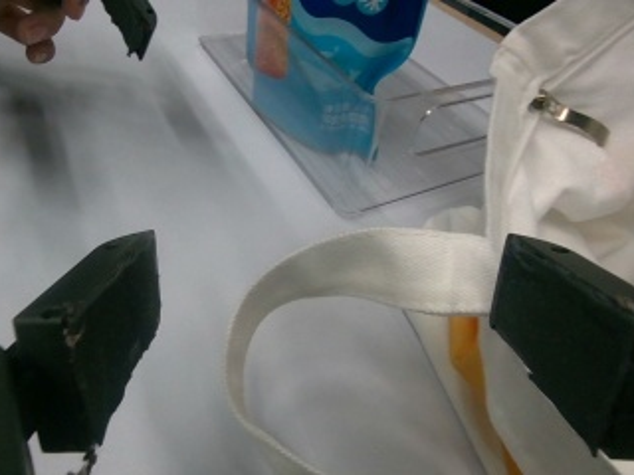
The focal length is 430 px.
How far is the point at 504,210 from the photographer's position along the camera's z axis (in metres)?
0.157

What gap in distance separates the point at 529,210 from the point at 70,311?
0.549 feet

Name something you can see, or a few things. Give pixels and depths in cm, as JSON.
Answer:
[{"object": "pouch", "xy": [329, 68], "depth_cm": 24.1}]

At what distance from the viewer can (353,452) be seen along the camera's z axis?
16.8 cm

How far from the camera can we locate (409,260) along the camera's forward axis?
12.1 cm

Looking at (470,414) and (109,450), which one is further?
(470,414)

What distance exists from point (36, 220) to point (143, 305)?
186 mm

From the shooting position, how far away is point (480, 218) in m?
0.212

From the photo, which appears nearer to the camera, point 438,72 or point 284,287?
point 284,287

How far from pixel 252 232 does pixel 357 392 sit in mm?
103

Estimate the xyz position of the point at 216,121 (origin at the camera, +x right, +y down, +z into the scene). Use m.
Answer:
(-0.073, -0.084, 0.308)

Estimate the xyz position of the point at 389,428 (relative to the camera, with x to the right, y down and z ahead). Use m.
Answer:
(0.029, 0.078, 0.177)

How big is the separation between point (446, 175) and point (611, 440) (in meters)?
0.239

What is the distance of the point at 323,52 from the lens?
0.799 ft

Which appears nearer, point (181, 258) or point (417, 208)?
point (181, 258)

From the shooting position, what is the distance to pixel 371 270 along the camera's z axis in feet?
0.416

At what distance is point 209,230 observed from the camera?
23.6 centimetres

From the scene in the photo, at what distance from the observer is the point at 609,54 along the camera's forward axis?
0.190m
